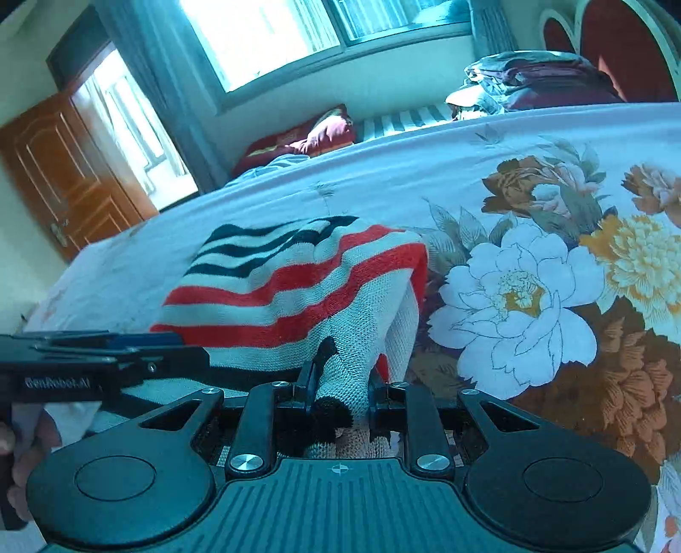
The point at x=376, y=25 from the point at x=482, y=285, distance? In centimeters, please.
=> 198 centimeters
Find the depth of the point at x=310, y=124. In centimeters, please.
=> 160 centimeters
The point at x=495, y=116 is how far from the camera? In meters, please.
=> 0.40 meters
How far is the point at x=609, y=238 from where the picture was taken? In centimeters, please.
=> 19 centimeters
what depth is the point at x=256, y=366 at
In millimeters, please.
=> 160 millimeters
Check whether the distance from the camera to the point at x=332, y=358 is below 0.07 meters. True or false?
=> false
